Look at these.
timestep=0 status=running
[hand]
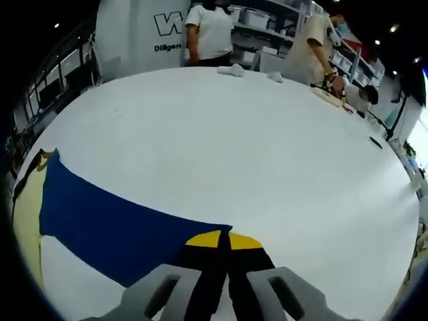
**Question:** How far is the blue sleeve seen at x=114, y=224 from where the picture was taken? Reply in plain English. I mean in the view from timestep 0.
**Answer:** The depth is 4.2 in.

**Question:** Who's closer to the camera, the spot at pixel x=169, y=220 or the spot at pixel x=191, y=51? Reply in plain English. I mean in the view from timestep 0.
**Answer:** The spot at pixel x=169, y=220 is closest.

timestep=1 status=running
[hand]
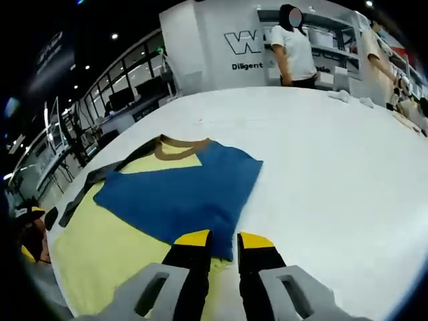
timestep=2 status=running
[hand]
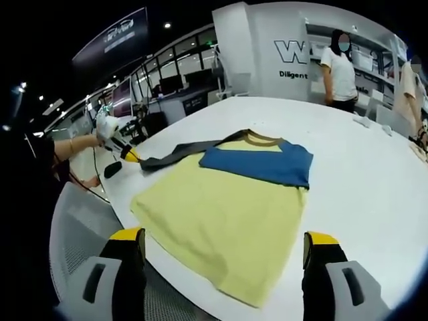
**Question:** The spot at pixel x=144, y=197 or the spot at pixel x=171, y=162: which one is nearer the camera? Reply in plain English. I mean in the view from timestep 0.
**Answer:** I'd say the spot at pixel x=144, y=197.

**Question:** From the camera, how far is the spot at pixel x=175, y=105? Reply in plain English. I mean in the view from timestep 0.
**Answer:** 11.3 in, roughly.

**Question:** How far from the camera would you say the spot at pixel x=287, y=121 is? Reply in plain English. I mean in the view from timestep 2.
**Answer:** About 22.2 in from the camera.

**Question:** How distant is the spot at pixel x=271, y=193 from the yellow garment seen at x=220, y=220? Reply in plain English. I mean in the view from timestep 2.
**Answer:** 4.5 in or so.

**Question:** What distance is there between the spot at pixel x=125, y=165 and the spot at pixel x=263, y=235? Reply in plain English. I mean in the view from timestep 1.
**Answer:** Roughly 12.7 in in a straight line.

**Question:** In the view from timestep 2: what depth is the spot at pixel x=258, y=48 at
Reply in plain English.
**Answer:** 73.4 in.

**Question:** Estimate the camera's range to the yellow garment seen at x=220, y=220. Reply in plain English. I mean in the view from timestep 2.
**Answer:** Estimated at 9.6 in.

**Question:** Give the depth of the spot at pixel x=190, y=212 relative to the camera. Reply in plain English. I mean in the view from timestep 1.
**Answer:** Maybe 6.0 in.

